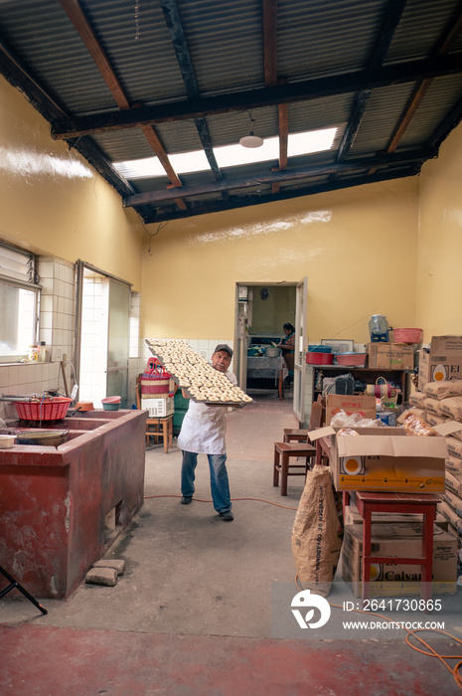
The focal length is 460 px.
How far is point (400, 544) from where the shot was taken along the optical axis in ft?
8.71

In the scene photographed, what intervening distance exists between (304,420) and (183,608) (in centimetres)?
515

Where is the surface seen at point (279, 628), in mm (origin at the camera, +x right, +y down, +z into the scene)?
(247, 1426, 2359)

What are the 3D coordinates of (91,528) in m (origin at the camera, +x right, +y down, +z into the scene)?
(-0.87, 1.13, 2.90)

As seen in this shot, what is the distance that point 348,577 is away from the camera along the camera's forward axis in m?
2.82

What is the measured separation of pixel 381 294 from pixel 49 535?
6708mm

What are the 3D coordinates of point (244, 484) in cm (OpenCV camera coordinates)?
(14, 142, 483)

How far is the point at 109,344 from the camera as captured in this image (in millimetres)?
6625

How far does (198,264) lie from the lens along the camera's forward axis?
327 inches

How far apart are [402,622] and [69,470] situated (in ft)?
6.41

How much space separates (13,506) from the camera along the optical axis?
259 cm

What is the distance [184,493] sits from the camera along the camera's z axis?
13.8 ft

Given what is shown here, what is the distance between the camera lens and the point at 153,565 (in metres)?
3.04

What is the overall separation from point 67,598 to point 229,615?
0.90m

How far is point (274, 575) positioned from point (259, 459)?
2898 millimetres

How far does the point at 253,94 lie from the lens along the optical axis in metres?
4.61

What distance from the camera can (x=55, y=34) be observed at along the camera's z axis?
3617mm

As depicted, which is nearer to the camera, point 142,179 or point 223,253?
point 142,179

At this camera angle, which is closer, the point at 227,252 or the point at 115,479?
the point at 115,479

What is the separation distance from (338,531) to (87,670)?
1487 millimetres

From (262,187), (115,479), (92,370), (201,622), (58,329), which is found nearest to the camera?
(201,622)

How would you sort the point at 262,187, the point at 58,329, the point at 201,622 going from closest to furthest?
the point at 201,622, the point at 58,329, the point at 262,187
